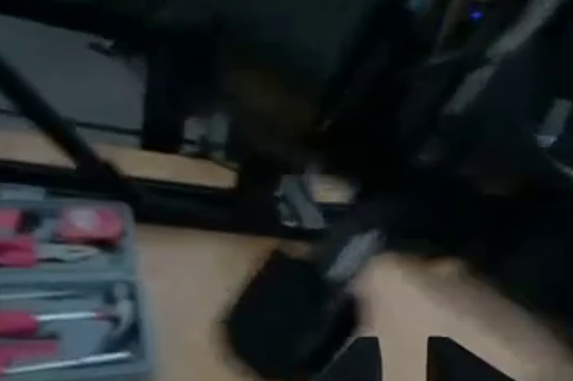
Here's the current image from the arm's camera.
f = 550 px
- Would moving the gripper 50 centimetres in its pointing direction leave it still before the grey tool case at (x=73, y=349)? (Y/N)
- N
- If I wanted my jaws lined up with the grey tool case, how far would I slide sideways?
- left by 22.7 centimetres
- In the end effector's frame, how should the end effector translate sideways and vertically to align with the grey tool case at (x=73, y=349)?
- left by 22.7 centimetres, down by 15.5 centimetres
